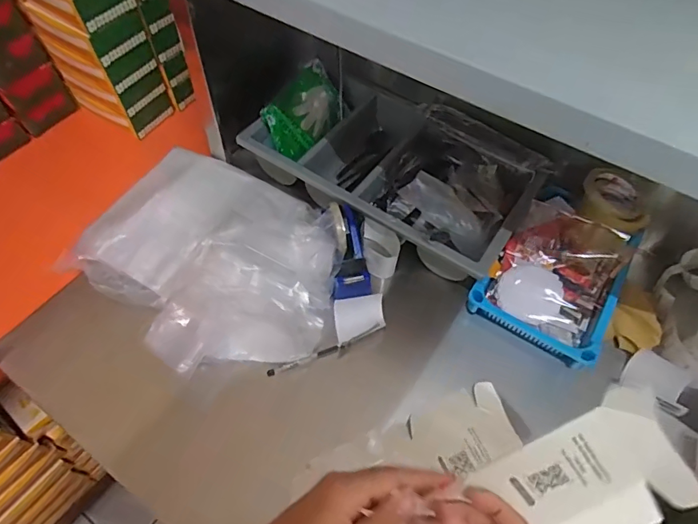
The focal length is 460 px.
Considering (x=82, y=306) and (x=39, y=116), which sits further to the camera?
(x=39, y=116)

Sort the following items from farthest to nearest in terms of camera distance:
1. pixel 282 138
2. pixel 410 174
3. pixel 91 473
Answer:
pixel 91 473
pixel 282 138
pixel 410 174

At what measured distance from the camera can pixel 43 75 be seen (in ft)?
3.081

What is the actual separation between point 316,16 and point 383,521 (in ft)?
2.727

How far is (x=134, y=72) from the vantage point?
887 millimetres

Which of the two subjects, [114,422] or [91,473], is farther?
[91,473]

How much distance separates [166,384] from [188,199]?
353 millimetres

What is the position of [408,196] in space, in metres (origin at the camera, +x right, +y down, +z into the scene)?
(0.097, -0.108, 0.756)

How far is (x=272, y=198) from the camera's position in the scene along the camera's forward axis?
32.43 inches

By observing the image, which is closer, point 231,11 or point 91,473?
point 231,11

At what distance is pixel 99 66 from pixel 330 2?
1.428 ft

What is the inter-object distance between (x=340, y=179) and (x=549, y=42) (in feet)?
1.872

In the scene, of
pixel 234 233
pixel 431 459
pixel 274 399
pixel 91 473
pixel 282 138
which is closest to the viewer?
pixel 431 459

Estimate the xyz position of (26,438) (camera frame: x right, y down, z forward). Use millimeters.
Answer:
(-614, 335, 858)

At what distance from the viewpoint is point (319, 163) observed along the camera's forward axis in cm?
85.9

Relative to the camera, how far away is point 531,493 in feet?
1.243

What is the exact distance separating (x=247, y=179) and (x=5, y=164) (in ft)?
1.752

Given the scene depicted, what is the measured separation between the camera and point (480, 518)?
366 millimetres

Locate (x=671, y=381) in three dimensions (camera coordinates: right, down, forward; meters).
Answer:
(0.475, 0.177, 0.689)

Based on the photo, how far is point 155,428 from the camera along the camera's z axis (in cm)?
86.4

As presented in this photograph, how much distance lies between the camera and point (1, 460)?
32.67 inches

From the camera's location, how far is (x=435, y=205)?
2.496 ft

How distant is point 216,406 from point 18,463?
395 mm
